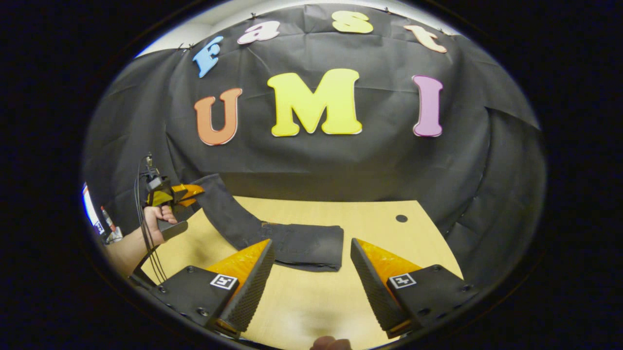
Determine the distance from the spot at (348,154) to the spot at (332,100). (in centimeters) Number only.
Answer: 25.0
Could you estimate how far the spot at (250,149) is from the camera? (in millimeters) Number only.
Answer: 642
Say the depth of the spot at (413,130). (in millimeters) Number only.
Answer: 514
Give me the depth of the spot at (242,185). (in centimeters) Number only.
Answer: 74.2
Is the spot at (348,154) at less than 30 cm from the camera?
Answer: no
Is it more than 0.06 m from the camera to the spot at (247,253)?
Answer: yes
